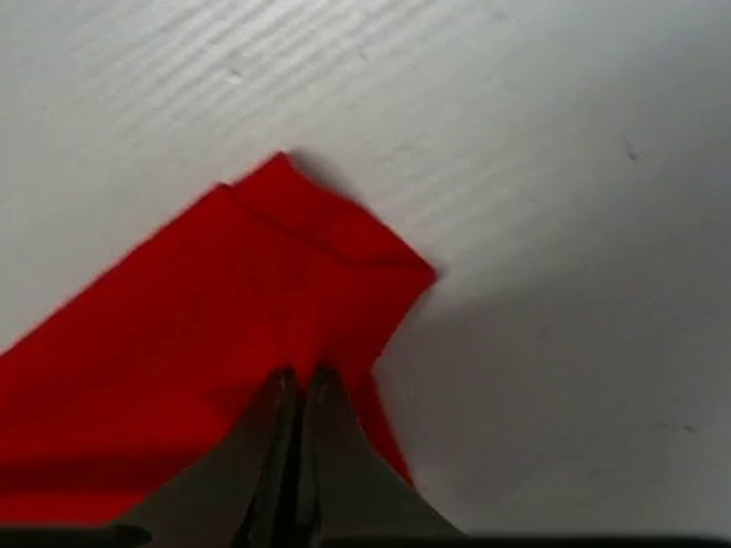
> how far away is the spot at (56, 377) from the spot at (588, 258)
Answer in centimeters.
about 12.6 cm
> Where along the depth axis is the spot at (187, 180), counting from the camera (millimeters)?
about 173 mm
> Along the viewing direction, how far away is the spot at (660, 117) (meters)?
about 0.152 m
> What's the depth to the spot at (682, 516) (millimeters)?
about 173 mm
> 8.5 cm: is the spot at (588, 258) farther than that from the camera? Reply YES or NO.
YES
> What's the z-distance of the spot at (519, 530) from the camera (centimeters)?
about 18.2 cm
